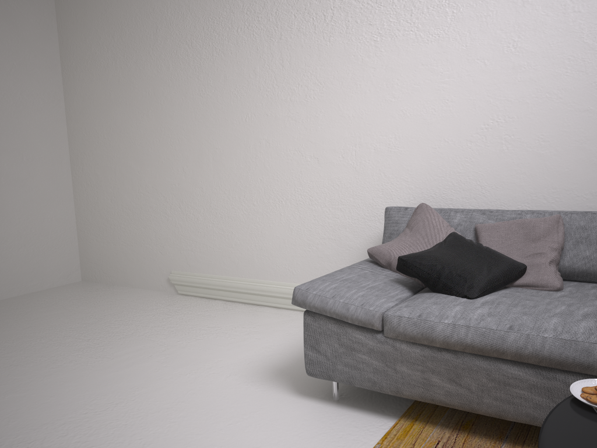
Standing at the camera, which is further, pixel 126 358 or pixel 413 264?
pixel 126 358

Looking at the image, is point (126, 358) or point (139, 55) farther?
point (139, 55)

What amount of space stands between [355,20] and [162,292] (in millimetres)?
2640

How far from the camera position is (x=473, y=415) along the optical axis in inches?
80.1

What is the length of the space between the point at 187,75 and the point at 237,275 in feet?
5.08

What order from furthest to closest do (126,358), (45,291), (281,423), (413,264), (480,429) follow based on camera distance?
(45,291), (126,358), (413,264), (281,423), (480,429)

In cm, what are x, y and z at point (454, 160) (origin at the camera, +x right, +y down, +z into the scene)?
(76, -36, 292)

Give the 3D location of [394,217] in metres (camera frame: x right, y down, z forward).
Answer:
(0.41, -0.04, 2.81)

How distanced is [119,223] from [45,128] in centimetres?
108

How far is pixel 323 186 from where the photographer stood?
11.1 ft

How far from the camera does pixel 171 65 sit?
3.96m

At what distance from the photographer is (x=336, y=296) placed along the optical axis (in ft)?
6.95

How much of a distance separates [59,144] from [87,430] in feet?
11.0

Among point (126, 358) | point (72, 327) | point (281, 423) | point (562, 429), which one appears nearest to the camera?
point (562, 429)

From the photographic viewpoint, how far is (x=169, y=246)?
4211mm

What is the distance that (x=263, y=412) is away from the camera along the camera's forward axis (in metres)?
2.15

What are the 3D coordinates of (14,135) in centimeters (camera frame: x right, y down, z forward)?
(-255, -75, 433)

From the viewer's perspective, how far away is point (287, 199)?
3.55m

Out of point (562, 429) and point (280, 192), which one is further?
point (280, 192)

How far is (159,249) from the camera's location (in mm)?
4279

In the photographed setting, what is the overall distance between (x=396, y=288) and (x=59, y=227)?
12.0 ft

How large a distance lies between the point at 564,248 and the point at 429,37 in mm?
1388

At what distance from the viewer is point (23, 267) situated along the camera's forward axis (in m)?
4.42
